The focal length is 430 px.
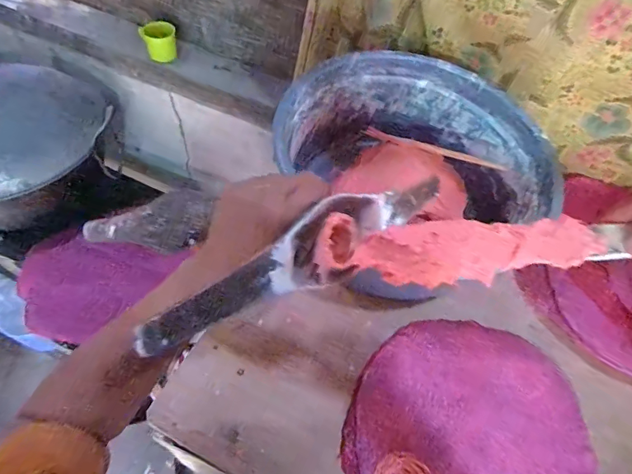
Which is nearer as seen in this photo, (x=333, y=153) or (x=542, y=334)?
(x=542, y=334)

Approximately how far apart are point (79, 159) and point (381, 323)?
31.17 inches

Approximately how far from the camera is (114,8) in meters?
1.191

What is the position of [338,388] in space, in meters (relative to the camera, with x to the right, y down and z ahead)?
(0.031, 0.206, 0.588)

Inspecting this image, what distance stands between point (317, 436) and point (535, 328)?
1.256 feet

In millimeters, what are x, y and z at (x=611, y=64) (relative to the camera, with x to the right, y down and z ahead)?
(447, -261, 652)

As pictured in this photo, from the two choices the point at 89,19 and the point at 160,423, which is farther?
the point at 89,19

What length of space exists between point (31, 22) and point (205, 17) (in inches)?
23.77

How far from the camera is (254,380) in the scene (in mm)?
582

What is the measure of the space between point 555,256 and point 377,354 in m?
0.393

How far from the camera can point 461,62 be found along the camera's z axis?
756 mm

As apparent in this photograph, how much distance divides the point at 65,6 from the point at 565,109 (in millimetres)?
1325

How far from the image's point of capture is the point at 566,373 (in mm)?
642

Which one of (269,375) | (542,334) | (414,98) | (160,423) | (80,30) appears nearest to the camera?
(160,423)

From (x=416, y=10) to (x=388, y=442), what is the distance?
67.1cm

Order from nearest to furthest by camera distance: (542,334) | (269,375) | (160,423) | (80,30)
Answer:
(160,423) < (269,375) < (542,334) < (80,30)

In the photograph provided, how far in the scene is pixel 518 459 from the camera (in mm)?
561

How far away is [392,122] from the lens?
0.814m

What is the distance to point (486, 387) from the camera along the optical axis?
2.005 feet

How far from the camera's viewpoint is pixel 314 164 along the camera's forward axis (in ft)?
2.622

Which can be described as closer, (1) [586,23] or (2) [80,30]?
(1) [586,23]

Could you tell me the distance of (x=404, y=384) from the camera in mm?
598

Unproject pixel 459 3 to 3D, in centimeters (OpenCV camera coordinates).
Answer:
(22.8, -37.2, 68.4)
